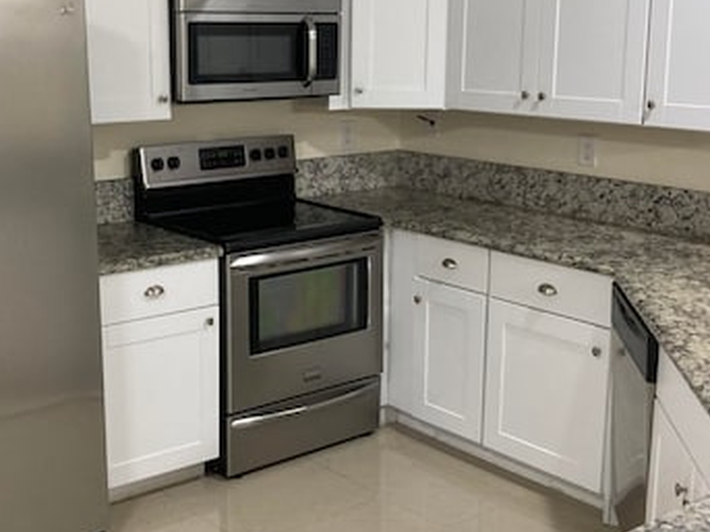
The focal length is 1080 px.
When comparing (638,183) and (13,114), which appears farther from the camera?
(638,183)

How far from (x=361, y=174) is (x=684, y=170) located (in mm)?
1415

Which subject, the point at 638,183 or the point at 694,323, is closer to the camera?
the point at 694,323

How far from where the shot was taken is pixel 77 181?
9.73 feet

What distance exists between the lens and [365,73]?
4.10m

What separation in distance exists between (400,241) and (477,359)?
0.54 meters

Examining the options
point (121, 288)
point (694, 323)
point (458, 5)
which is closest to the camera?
point (694, 323)

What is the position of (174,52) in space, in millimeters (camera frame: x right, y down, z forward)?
(-604, -714, 3587)

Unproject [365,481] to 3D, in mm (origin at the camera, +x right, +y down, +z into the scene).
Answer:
(36, 758, 3786)

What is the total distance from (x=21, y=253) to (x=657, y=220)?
2.18m

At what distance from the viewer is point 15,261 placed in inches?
113

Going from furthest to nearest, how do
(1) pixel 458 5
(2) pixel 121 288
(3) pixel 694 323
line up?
(1) pixel 458 5 > (2) pixel 121 288 > (3) pixel 694 323

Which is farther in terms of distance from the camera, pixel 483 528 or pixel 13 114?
pixel 483 528

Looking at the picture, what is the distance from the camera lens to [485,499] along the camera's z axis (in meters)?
3.65

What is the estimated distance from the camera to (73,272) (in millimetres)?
3008

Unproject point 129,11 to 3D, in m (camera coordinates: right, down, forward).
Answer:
(-0.73, -0.83, 3.47)

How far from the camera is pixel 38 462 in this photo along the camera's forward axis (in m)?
3.05

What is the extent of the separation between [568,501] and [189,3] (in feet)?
6.86

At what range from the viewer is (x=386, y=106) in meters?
4.14

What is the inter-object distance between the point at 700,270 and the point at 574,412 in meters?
0.63

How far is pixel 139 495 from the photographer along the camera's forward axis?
3637 millimetres

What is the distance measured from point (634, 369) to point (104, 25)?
1.94 meters

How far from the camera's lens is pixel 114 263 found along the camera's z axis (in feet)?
10.8
